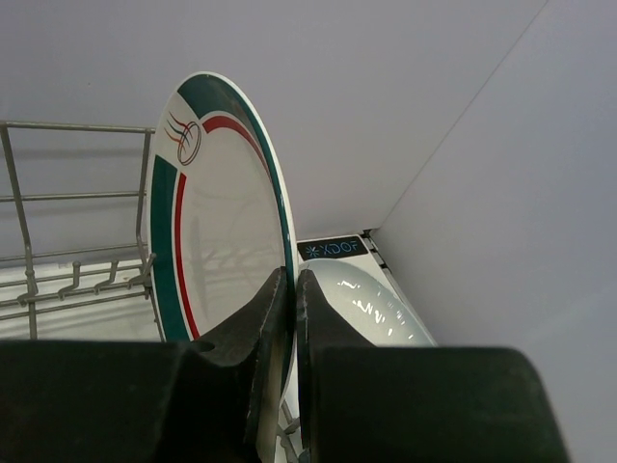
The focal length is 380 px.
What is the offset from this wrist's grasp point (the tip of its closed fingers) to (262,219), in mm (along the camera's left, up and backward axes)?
(17, 26, -44)

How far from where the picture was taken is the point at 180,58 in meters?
0.27

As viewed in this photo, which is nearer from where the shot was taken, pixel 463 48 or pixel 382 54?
pixel 382 54

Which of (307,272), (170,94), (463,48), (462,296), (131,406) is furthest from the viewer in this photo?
(462,296)

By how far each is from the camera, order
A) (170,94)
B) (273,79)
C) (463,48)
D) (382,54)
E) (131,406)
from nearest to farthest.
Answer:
(131,406) < (170,94) < (273,79) < (382,54) < (463,48)

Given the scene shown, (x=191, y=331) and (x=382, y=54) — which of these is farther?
(x=382, y=54)

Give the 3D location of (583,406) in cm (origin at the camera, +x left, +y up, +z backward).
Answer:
(-28.1, -17.3, -38.1)

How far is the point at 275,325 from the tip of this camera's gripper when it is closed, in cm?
5.9

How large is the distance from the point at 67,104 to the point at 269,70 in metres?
0.15

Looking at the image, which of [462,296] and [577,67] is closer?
[577,67]

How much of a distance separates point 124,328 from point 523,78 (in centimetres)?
47.3

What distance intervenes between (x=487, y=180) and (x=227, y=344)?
0.44 metres

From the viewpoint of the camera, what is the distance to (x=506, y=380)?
0.106 feet

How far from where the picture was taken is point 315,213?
49.4 centimetres

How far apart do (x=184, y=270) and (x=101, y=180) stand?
0.429ft

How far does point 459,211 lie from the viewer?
47.8 centimetres

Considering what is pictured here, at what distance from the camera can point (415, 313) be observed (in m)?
0.54

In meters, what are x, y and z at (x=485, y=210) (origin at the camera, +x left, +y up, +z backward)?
(-0.211, 0.032, -0.449)

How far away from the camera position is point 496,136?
42.9 centimetres

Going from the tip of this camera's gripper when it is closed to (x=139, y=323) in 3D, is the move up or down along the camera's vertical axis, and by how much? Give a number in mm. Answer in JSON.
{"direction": "down", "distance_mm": 63}

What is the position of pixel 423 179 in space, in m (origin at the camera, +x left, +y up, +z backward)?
(-0.158, 0.079, -0.518)

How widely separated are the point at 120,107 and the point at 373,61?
0.725ft

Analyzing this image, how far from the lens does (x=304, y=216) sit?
0.49 m

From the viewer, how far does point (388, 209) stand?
56.7cm

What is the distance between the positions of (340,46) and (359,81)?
45 mm

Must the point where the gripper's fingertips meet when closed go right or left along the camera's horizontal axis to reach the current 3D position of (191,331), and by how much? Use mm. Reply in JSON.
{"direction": "left", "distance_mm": 71}

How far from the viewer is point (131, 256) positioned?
0.38 m
